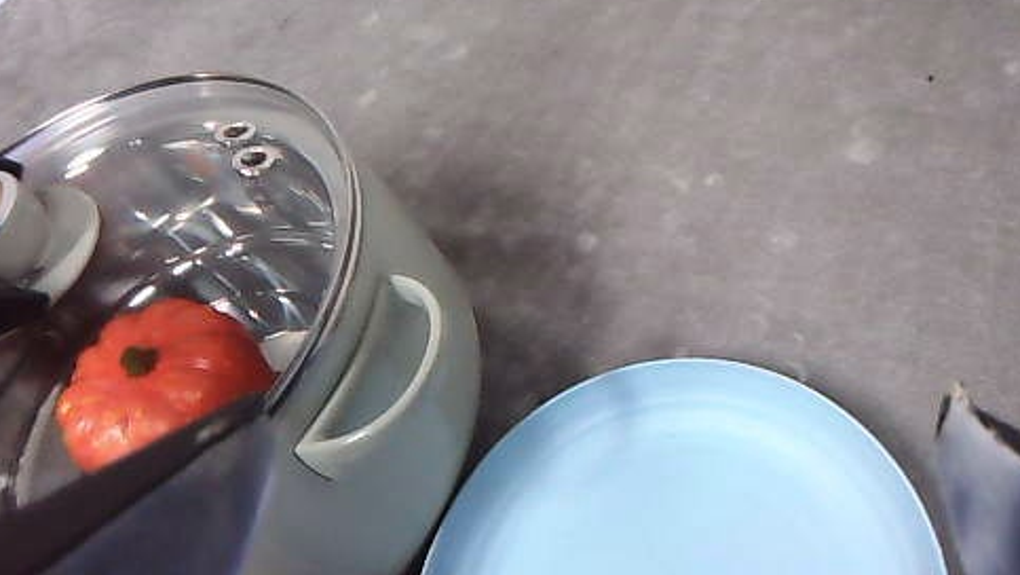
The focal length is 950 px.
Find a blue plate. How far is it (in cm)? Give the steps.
Position in the image: (691, 523)
Opposite edges: (429, 552), (940, 552)
Size in pixels = 940 - 429 = 511 px
Actual size ≈ 19.6 cm
Distance from the camera = focal length × actual size / size in pixels = 950 × 19.6 / 511 = 36.4 cm
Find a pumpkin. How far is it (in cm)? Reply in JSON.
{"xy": [165, 364], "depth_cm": 37.5}
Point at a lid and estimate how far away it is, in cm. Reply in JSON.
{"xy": [218, 180], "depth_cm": 43.8}
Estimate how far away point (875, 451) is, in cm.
35.7
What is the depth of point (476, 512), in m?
0.397
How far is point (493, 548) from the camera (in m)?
0.396
